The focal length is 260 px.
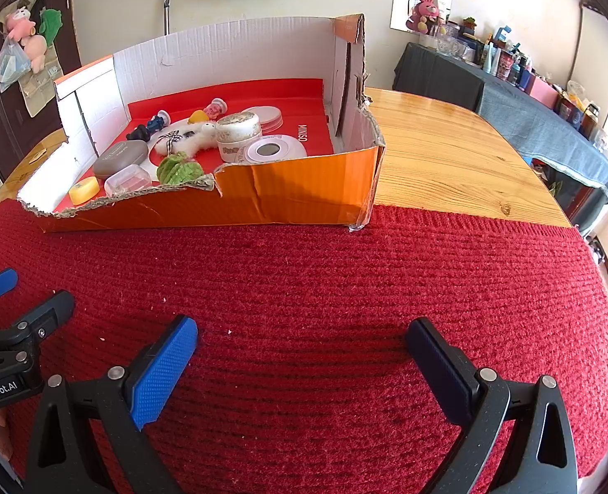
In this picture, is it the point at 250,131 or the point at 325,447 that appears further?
the point at 250,131

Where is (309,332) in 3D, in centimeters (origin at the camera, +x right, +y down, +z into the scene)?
(0.2, 3.8, 10.8)

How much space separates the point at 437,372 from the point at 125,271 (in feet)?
0.53

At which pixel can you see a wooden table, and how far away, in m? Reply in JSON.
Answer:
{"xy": [448, 156], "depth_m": 0.213}

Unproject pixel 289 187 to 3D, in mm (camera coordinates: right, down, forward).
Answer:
(-6, -26, 109)

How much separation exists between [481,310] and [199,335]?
0.481 ft

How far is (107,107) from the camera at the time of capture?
0.591ft

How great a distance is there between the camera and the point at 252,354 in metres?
0.10

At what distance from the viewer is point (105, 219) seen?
0.12m

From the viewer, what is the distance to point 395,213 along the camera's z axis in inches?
5.92

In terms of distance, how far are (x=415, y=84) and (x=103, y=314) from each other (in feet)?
4.01

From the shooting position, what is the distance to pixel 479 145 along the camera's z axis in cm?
24.3

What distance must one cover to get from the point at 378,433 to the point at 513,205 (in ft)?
0.73

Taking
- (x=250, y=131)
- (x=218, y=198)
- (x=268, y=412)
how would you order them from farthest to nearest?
(x=250, y=131) → (x=218, y=198) → (x=268, y=412)

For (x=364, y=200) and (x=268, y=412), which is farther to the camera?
(x=364, y=200)

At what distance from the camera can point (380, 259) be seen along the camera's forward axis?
0.13m

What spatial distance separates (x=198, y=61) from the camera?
0.20 meters

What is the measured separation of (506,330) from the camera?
0.346ft
